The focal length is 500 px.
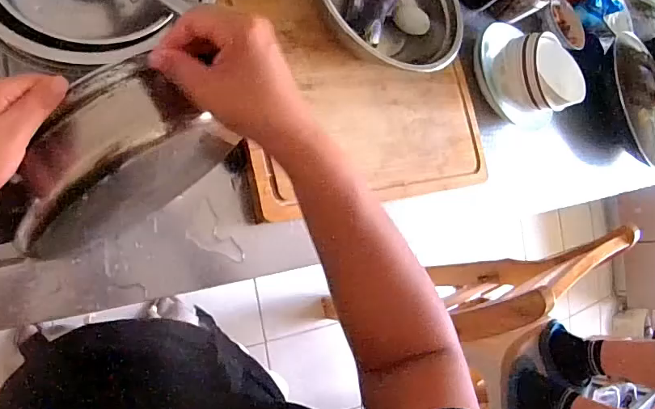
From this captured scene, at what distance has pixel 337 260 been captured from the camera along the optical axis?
1.187ft

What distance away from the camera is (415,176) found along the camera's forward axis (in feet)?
2.27

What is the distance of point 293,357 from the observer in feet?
4.89

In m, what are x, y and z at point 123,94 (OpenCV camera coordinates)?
(-0.135, -0.079, 0.314)

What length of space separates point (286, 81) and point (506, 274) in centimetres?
125.3

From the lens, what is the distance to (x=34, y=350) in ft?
1.33

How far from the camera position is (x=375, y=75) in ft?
2.26

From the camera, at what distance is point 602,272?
2.22 meters

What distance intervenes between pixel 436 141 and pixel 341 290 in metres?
0.42

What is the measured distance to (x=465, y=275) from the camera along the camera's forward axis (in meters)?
1.53

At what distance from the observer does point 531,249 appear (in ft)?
6.90

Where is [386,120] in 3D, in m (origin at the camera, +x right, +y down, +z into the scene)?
(0.085, -0.116, 0.685)

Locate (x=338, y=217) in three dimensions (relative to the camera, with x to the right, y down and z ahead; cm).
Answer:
(0.8, 0.9, 34.3)

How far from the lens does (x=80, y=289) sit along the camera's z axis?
20.13 inches
